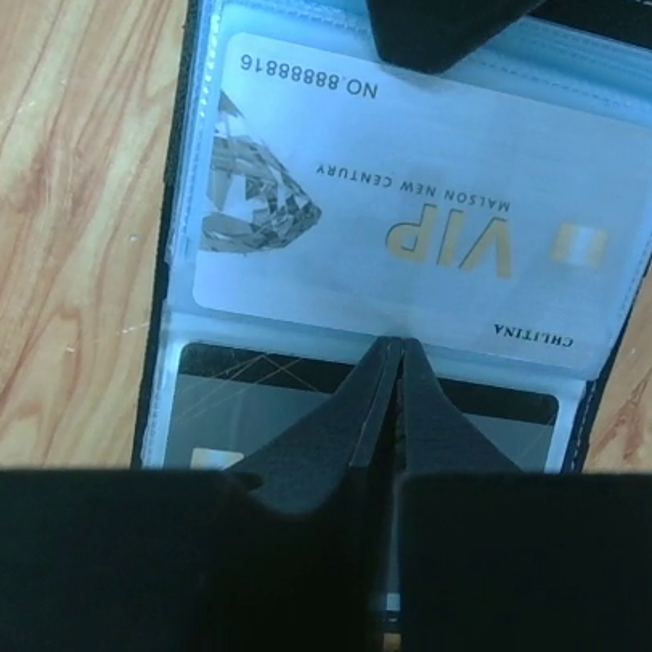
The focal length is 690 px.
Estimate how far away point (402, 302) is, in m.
0.142
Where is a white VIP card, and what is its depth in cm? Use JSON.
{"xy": [432, 209], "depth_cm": 13.6}
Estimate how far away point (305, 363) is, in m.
0.145
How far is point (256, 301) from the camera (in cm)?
13.8
